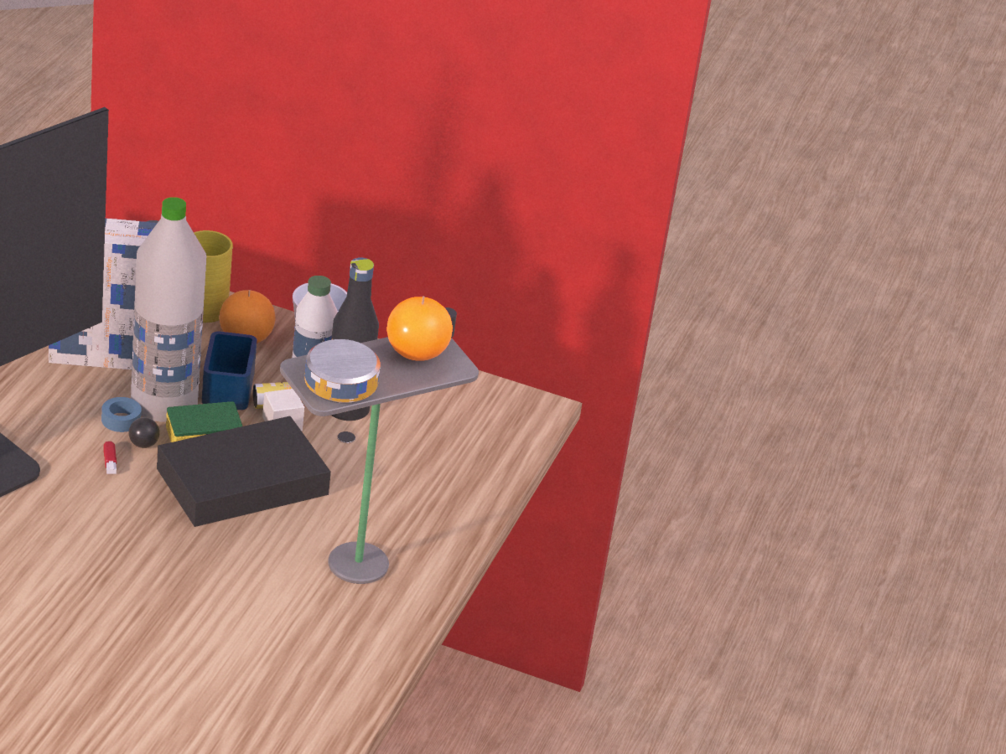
**Question:** How much is the distance from the can near (342, 371) to the box near (242, 471) in meters?
**Answer:** 0.36

**Question:** Is pixel (219, 183) more remote from the camera than the can near (342, 371)?
**Answer:** yes

**Question:** If I'm looking through this camera, how far away is the box near (242, 471) in meters?
**Answer:** 3.21

